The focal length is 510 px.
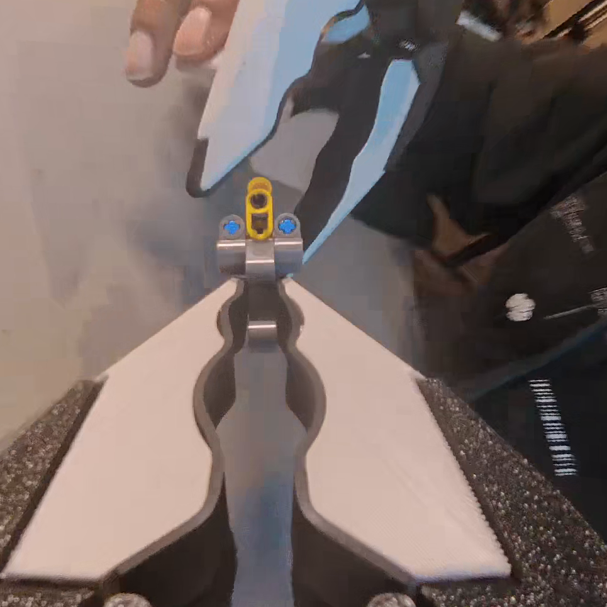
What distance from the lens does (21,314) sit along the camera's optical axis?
145mm

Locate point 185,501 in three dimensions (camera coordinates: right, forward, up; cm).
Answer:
(-1.7, 7.0, -2.9)

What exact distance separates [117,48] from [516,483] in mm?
249

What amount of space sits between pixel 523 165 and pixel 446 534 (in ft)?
1.297

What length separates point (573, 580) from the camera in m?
0.064

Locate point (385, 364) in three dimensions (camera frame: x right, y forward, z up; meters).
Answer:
(0.016, 0.102, -0.012)

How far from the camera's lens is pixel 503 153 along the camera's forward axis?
410 mm

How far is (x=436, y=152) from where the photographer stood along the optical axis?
16.73 inches

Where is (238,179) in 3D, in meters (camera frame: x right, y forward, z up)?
(-0.036, 0.272, 0.065)

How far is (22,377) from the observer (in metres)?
0.138

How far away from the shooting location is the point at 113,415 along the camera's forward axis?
85mm

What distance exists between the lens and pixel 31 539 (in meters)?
0.063

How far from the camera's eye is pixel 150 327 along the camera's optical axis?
0.596ft

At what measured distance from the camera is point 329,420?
87 millimetres
